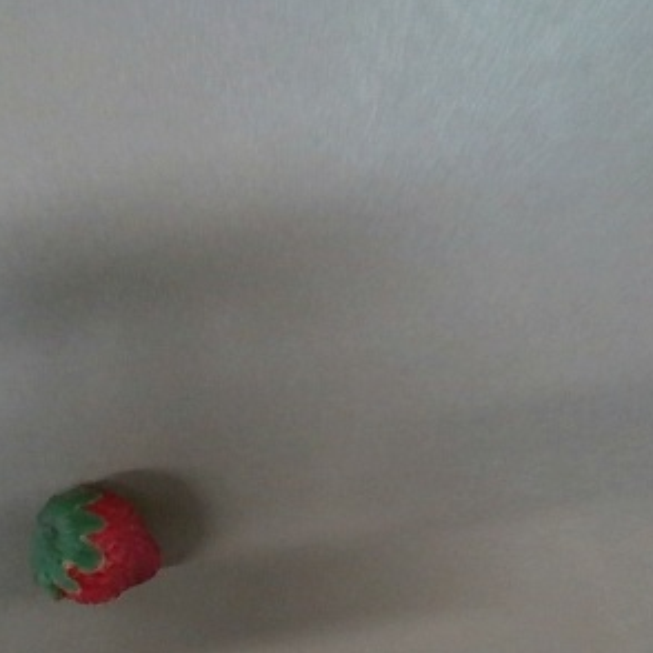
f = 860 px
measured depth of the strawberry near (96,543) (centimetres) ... 22.3
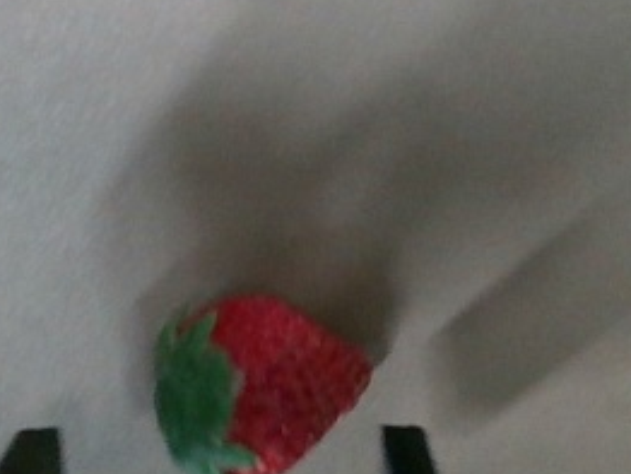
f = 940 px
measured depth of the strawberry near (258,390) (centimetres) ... 14.7
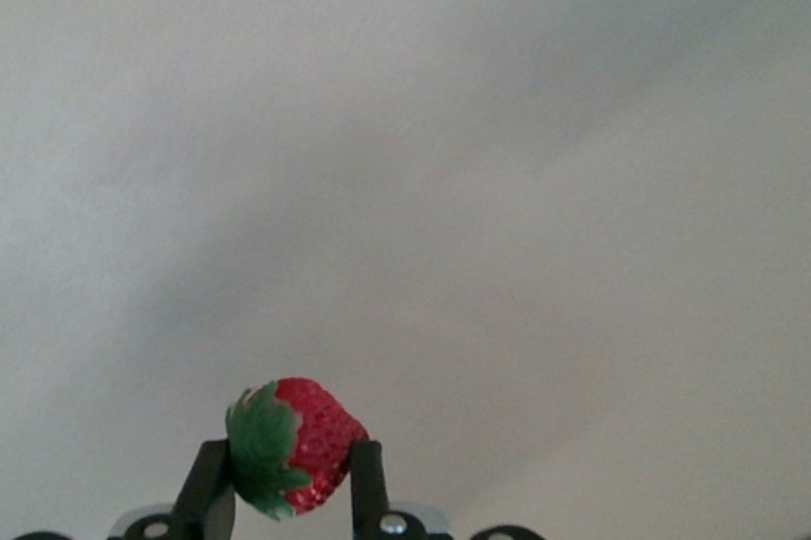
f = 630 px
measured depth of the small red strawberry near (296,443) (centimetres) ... 14.4
